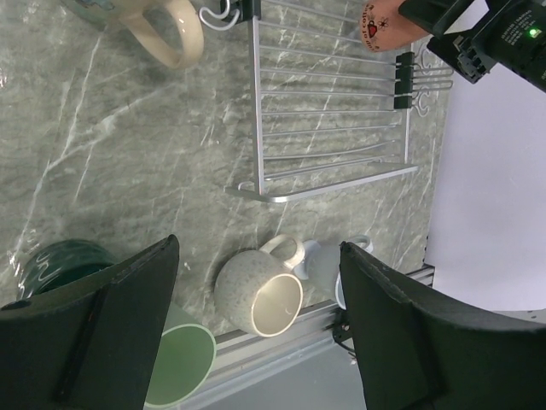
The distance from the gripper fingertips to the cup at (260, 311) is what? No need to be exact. 29 centimetres.
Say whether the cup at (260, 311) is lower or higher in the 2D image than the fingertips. Lower.
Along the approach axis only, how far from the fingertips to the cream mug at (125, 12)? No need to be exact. 20 centimetres.
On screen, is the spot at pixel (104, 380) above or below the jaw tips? Below.
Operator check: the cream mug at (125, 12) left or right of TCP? Left.
